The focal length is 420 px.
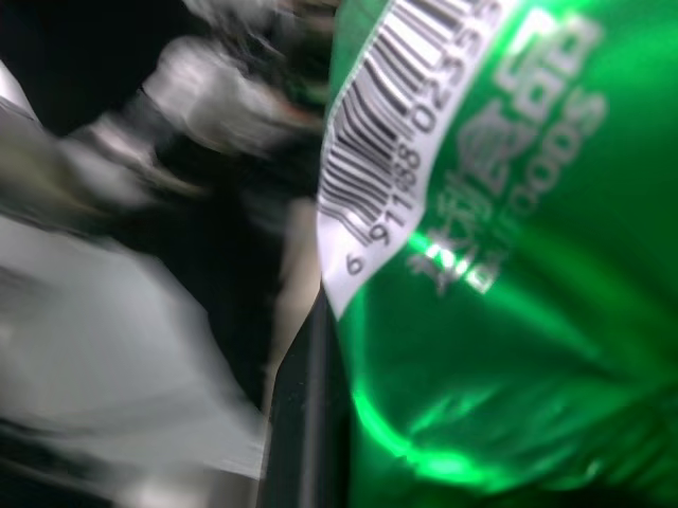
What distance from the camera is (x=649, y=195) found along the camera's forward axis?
62 millimetres

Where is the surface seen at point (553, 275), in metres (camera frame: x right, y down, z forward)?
(0.034, 0.003, 0.064)

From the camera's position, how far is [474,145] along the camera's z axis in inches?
2.43

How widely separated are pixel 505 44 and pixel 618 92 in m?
0.018

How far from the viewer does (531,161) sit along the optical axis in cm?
6.3

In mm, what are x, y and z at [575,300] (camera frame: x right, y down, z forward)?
(37, 7, 64)

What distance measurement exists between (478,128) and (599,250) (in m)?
0.026

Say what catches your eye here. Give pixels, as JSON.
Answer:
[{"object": "white barcode label", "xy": [403, 127]}]

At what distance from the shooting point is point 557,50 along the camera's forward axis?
6.5cm

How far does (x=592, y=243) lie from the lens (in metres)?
0.064

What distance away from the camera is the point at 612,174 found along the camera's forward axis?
6.3cm

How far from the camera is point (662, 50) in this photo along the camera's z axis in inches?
2.46

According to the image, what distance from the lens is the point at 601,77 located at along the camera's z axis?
0.209ft

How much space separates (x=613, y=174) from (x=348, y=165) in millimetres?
41

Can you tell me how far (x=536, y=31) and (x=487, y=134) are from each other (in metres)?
0.021
